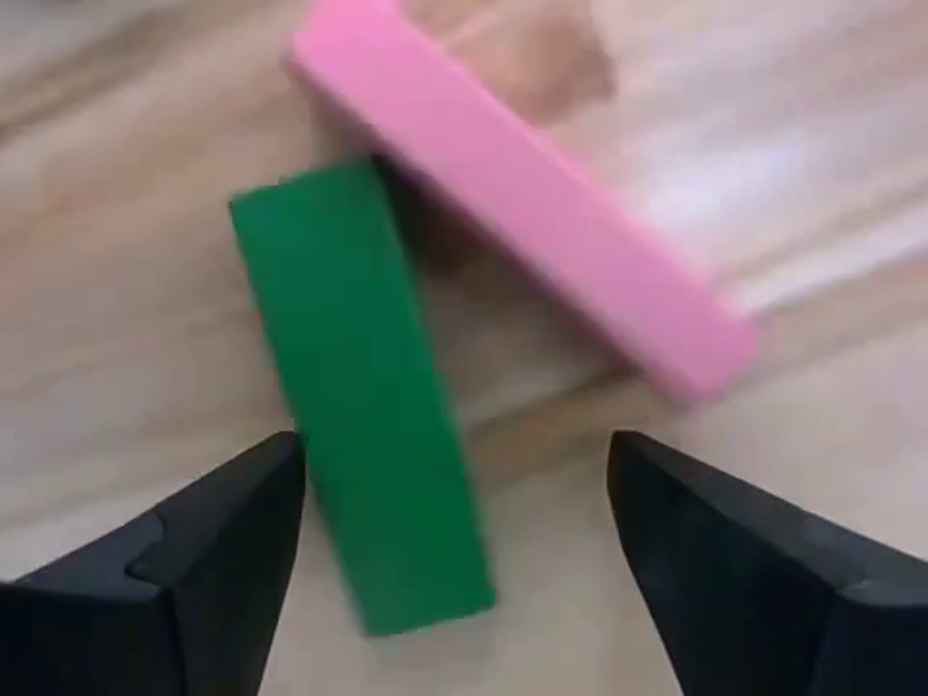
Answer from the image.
From the camera's view, is the claim 'the pink block @ x=519, y=194 is not right of the green block @ x=360, y=464' mistaken?
=> Yes.
Which direction, left or right as seen by the camera, moves the pink block @ x=519, y=194 horizontally farther from the green block @ x=360, y=464?
=> Right.
In pixel coordinates where y counts downward from the top row, which of the green block @ x=360, y=464 or the pink block @ x=519, y=194 has the larger y value?
=> The green block.
After rotating the image 180 degrees, would the pink block @ x=519, y=194 be shown lower than the green block @ x=360, y=464?
=> Yes.
